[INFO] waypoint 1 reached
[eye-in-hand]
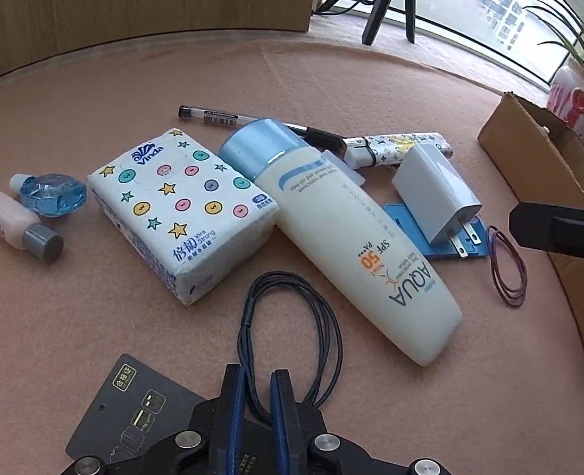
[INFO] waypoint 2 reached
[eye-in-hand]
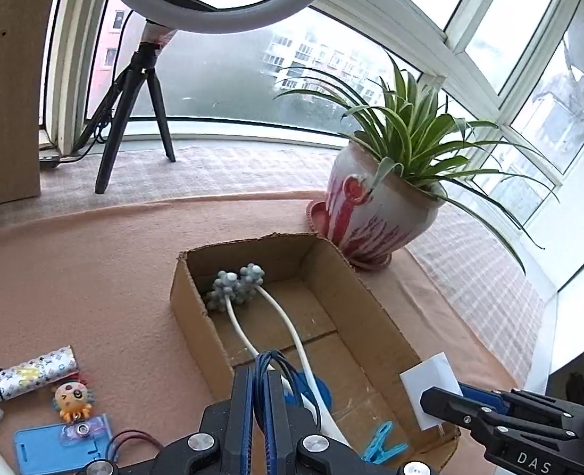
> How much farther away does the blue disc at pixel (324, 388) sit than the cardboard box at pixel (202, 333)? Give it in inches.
1.5 in
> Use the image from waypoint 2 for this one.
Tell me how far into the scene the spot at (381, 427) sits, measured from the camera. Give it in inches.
10.5 in
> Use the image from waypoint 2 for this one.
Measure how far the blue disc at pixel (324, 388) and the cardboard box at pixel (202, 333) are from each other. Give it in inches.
4.7 in
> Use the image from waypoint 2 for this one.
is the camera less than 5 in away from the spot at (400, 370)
no
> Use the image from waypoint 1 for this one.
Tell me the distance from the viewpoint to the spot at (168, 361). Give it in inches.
4.5 in
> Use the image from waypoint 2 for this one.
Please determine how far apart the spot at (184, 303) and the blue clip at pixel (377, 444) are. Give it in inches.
8.4 in
